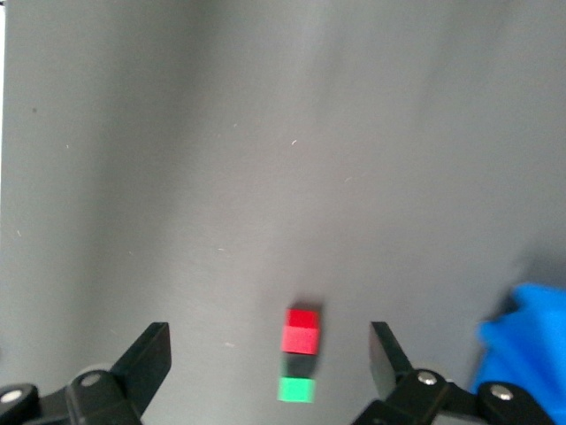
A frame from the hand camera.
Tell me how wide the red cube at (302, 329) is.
about 4.0 cm

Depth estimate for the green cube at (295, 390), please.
about 39.5 cm

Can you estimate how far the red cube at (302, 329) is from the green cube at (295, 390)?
about 8.0 cm

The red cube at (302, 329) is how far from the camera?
about 37.6 cm

